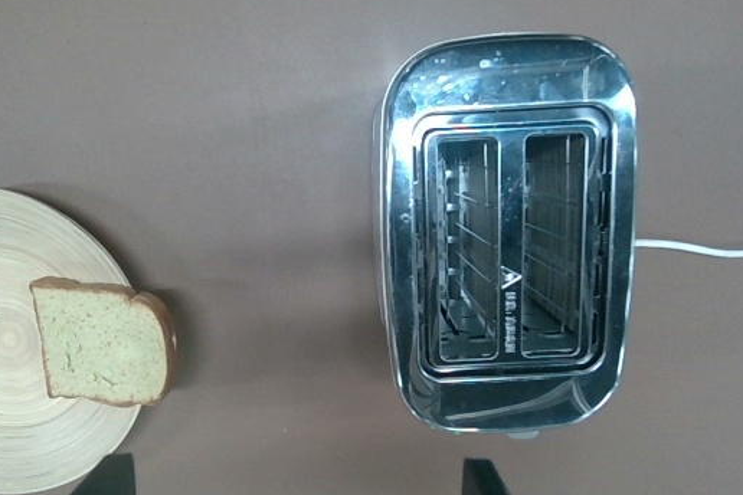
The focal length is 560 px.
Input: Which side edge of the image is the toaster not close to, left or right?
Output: left
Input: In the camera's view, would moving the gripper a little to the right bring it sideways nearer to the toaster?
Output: yes
